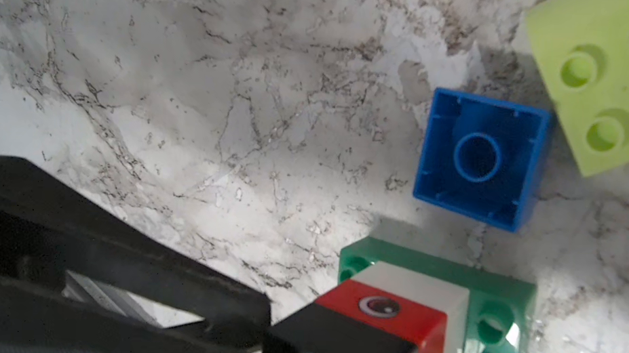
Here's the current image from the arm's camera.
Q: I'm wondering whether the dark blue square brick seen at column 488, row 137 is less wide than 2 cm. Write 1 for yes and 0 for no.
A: 0
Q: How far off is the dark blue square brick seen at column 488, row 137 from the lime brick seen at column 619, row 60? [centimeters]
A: around 3.5 cm
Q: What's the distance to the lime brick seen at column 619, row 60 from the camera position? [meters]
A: around 0.110 m
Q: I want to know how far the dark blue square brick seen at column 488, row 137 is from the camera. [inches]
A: around 5.0 in
